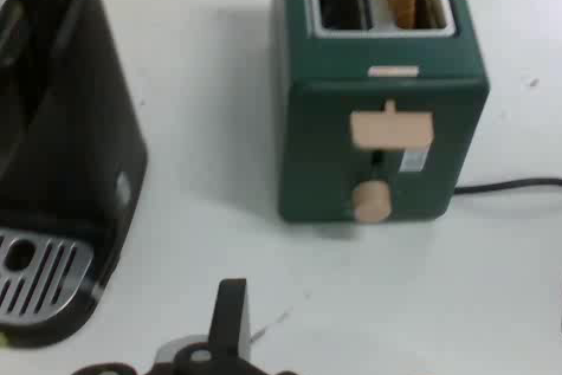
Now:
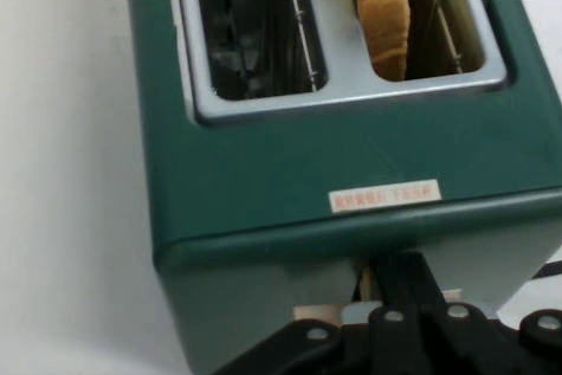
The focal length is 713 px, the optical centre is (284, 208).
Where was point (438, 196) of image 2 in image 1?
[417, 73]
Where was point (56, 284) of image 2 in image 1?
[205, 169]
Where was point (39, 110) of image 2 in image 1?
[200, 81]
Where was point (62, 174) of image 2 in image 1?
[211, 115]
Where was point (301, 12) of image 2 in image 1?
[363, 4]
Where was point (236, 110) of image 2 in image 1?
[331, 34]
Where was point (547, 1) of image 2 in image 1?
[513, 49]
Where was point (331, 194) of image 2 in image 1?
[371, 67]
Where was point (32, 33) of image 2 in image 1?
[198, 41]
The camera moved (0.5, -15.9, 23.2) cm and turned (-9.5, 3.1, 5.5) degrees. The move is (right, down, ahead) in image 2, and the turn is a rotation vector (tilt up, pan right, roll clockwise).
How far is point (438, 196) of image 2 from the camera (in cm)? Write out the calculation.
In image 1: (417, 73)
Lens distortion: small
Without the rotation = (417, 73) rotated by (9.5, -3.1, -5.5) degrees = (363, -64)
Disparity in y = -64 − 196 = -260 px
Pixels from centre = -64 − 208 = -272 px
Depth = (focal length × move down − pixels from centre × move ahead) / disparity = (713 × (-15.9) − (-272) × 23.2) / (-260) = (-11336.7 − (-6310.4)) / (-260) = -5026.3 / (-260) = 19.3 cm
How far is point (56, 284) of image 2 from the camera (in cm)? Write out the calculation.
In image 1: (205, 169)
Lens distortion: small
Without the rotation = (205, 169) rotated by (9.5, -3.1, -5.5) degrees = (154, 58)
Disparity in y = 58 − 284 = -226 px
Pixels from centre = 58 − 208 = -150 px
Depth = (focal length × move down − pixels from centre × move ahead) / disparity = (713 × (-15.9) − (-150) × 23.2) / (-226) = (-11336.7 − (-3480)) / (-226) = -7856.7 / (-226) = 34.8 cm
